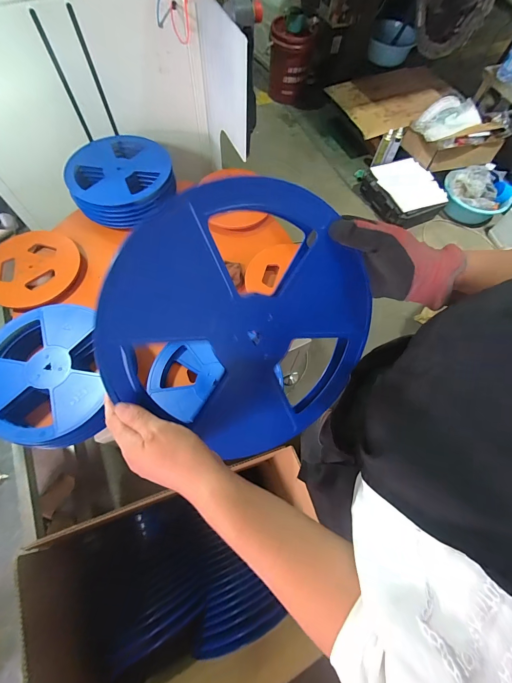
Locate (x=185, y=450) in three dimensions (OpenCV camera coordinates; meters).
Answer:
(-0.064, 0.099, 0.275)

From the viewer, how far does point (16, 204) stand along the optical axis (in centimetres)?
107.4

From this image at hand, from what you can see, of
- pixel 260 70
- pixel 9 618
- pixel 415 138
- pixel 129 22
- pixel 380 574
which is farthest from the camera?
pixel 260 70

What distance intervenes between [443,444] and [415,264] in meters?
0.196

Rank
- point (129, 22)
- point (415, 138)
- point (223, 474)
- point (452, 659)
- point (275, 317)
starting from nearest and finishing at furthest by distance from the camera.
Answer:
1. point (452, 659)
2. point (223, 474)
3. point (275, 317)
4. point (129, 22)
5. point (415, 138)

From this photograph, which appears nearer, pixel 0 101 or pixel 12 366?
pixel 12 366

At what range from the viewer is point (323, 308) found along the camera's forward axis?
375mm

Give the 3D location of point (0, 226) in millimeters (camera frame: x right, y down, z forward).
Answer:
(-1271, -573, 1503)

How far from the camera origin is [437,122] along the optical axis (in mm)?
1657

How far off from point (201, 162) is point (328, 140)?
3.795 feet

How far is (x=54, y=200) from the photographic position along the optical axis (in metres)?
1.102

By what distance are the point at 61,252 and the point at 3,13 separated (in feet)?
1.817

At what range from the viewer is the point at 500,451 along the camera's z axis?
171mm

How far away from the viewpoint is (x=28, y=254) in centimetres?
89.0

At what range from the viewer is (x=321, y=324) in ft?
1.240

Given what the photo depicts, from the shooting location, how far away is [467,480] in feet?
0.583

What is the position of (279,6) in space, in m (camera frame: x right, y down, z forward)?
(0.148, -2.099, 1.896)

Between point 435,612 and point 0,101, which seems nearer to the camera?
point 435,612

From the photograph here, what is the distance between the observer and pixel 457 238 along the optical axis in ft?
5.785

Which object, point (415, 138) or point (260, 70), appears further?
point (260, 70)

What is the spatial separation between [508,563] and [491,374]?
10.6 centimetres

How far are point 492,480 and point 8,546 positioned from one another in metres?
0.933

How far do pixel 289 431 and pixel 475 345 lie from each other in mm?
251
